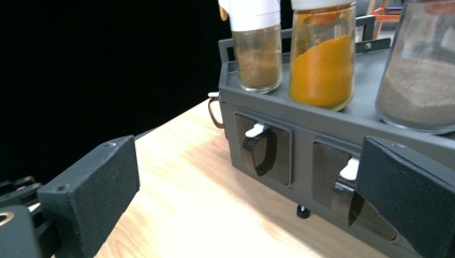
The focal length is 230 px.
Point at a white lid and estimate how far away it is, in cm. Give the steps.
Location: (253, 13)
Opposite edges: (230, 15), (279, 15)
Size in pixels = 279 - 230 = 49 px
Real size ≈ 5.5 cm
Depth = focal length · real size / size in pixels = 230 · 5.5 / 49 = 25.8 cm
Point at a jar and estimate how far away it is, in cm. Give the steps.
Location: (323, 46)
Opposite edges: (291, 53), (353, 55)
Size in pixels = √((353 - 291)² + (55 - 53)²) = 62 px
Real size ≈ 5.6 cm
Depth = focal length · real size / size in pixels = 230 · 5.6 / 62 = 20.8 cm
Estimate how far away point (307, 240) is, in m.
0.264
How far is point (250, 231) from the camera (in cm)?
28.7
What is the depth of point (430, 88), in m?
0.162
